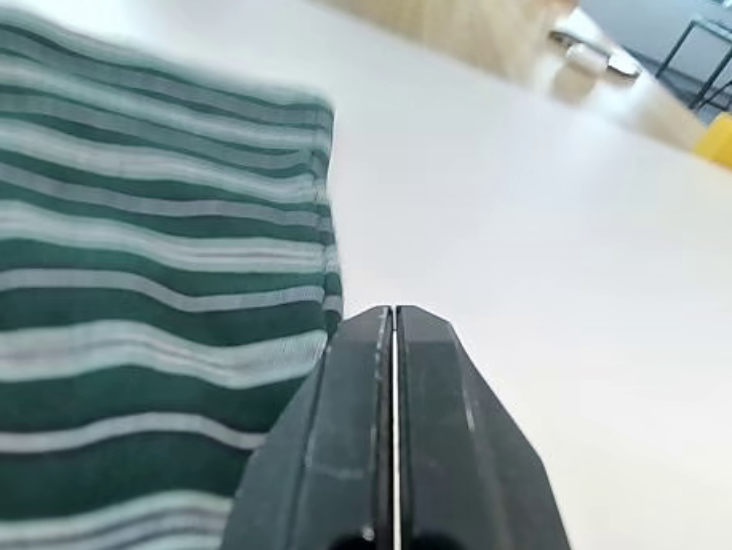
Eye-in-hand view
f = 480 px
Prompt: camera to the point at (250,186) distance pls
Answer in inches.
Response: 7.1 inches

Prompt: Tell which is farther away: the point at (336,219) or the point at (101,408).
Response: the point at (336,219)

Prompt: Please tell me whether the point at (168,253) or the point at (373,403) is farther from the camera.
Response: the point at (168,253)

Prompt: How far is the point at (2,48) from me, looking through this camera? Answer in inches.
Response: 7.5 inches

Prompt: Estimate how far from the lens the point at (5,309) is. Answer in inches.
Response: 4.6 inches

